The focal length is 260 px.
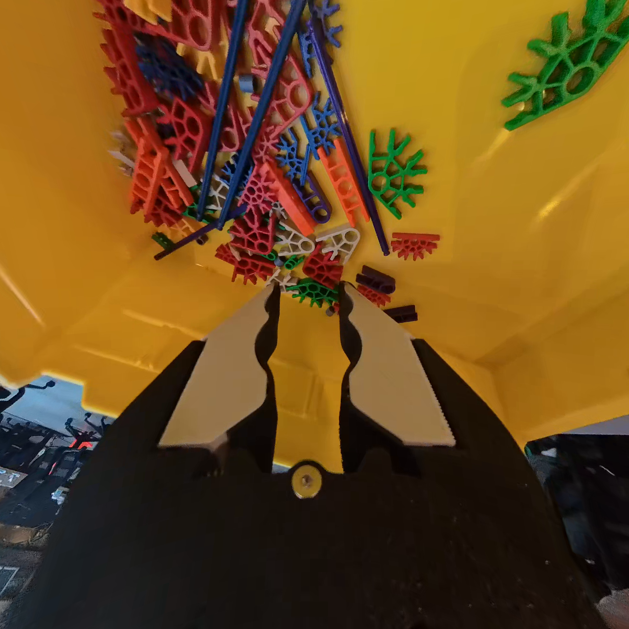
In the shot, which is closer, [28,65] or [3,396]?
[28,65]

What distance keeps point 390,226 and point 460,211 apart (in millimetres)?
32

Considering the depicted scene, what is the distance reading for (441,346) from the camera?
0.646 ft

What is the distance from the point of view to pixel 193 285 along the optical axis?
17.4cm

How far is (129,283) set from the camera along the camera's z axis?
6.37 inches

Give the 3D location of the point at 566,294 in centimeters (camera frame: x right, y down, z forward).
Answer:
(13.8, -1.1, 14.4)

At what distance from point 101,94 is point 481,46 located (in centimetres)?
14.2

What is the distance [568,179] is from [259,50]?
0.416 feet

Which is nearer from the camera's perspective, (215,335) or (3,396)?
(215,335)

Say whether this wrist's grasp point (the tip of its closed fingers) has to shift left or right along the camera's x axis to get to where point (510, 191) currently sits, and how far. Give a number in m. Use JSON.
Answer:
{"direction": "right", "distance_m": 0.084}

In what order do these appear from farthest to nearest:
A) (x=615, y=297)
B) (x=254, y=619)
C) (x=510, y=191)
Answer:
(x=615, y=297), (x=510, y=191), (x=254, y=619)

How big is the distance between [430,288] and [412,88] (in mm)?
98

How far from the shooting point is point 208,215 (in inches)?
5.89

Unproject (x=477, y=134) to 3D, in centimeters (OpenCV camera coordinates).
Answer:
(6.2, -6.9, 10.1)

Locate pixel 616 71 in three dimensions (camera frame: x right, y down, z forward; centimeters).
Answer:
(9.5, -7.6, 8.3)

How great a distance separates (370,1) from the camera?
82 millimetres

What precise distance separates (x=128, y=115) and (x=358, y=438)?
156 mm

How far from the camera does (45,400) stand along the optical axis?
10.894 ft

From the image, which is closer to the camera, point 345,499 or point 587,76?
point 345,499

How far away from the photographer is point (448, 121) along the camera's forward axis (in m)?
0.10

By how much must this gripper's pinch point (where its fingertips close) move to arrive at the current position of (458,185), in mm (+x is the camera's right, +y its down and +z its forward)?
(62, -42, -38)

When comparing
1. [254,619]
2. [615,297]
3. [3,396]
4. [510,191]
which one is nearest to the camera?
[254,619]

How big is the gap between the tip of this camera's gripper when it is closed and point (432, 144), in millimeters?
86

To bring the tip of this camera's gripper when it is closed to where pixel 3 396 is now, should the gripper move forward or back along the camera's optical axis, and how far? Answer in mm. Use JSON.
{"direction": "forward", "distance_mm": 1592}

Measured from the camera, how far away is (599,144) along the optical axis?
97 mm

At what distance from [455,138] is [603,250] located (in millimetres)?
91

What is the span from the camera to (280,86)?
0.10 meters
